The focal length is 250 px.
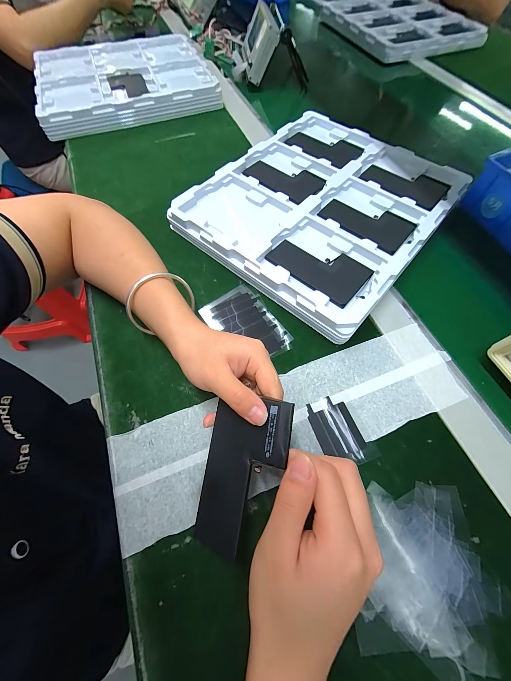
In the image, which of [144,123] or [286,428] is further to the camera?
[144,123]

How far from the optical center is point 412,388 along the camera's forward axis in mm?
250

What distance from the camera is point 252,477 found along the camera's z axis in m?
0.217

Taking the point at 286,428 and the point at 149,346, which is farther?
the point at 149,346

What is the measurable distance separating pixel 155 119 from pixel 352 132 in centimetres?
36.9

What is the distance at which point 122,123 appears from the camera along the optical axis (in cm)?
44.7

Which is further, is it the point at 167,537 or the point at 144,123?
the point at 144,123

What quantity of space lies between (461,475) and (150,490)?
0.269 meters

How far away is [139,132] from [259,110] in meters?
0.284

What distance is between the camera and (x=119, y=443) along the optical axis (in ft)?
0.743

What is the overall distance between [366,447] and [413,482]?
1.76 inches

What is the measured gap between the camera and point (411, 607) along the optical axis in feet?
0.591

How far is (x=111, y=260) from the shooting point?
0.242 metres

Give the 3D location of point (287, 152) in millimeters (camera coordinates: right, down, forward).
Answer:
(50, -292, 383)

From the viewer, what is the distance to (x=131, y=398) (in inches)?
9.61

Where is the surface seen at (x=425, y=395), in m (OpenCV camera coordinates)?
(0.168, 0.054, 0.247)

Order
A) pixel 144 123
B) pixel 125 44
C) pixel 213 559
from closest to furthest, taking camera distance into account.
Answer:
1. pixel 213 559
2. pixel 144 123
3. pixel 125 44

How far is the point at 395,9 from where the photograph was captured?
0.687m

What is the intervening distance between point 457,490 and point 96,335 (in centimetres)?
37.8

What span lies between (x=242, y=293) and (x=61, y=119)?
1.510 ft

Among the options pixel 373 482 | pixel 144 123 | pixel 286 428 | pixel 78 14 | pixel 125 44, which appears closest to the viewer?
pixel 286 428

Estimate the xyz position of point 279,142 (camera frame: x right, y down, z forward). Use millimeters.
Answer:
(37, -310, 386)

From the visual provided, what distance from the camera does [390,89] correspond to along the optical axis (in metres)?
0.786
